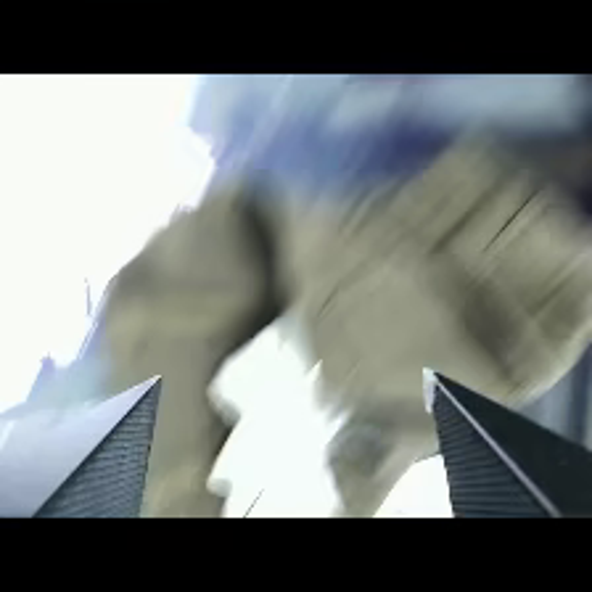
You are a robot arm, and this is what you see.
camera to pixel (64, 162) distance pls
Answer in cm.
34.2cm
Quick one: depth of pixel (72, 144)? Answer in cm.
34.5cm
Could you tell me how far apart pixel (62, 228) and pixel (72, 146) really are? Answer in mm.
45mm
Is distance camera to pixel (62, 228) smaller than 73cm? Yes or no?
yes
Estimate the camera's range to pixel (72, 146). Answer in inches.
13.6in
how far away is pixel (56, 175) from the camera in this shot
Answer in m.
0.340m
